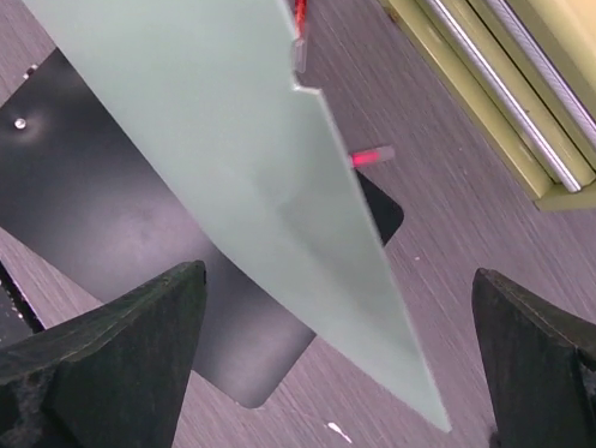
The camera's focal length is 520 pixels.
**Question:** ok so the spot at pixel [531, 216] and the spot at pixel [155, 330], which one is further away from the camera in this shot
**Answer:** spot at pixel [531, 216]

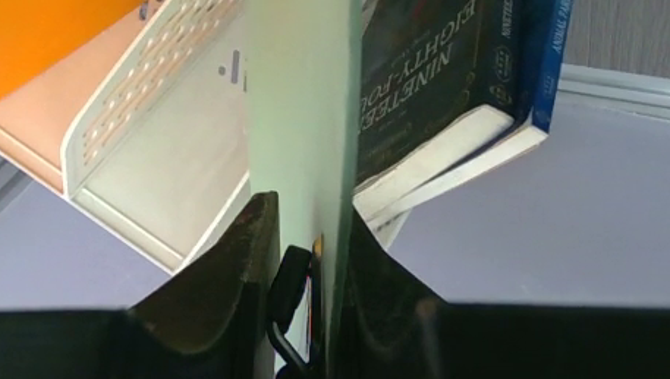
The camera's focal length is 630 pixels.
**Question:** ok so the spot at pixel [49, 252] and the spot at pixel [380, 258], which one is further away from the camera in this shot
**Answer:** spot at pixel [49, 252]

